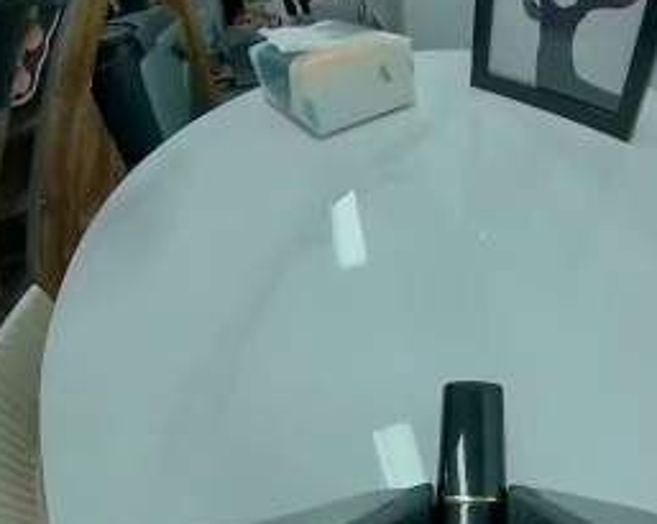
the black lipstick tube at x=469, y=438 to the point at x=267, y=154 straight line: 24.8 centimeters.
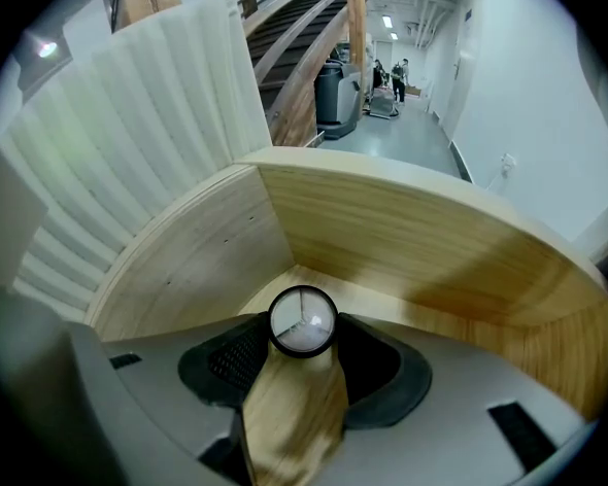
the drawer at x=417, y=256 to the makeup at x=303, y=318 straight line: 7.9 centimeters.
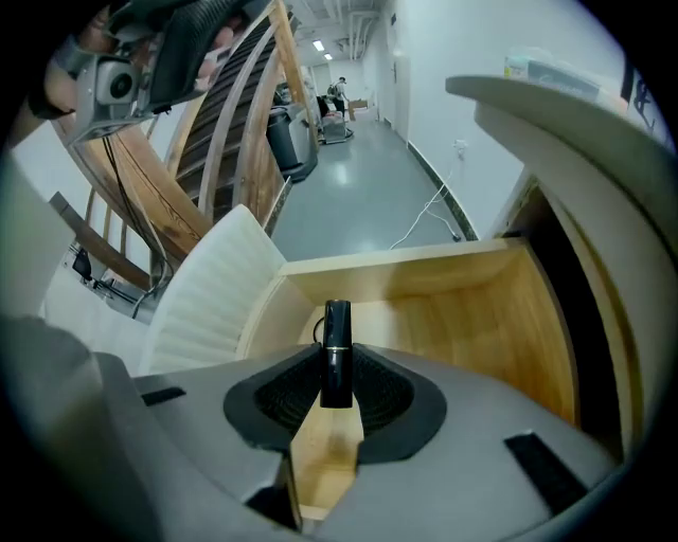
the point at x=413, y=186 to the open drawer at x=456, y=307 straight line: 137.0 centimeters.
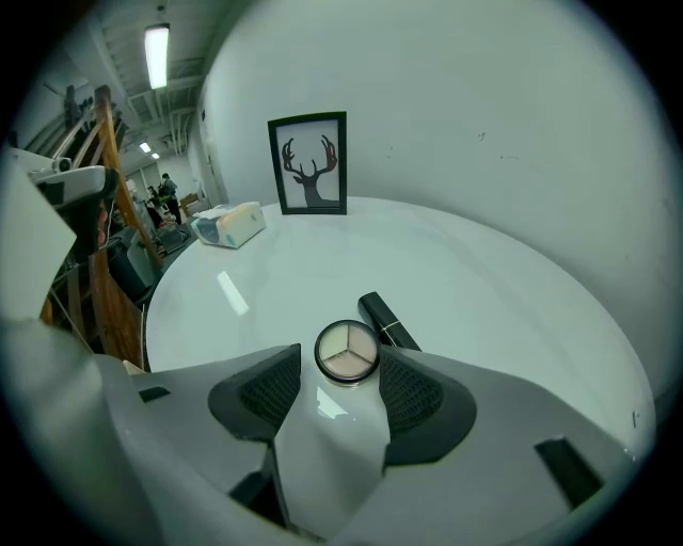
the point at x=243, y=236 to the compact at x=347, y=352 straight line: 26.3 centimeters.
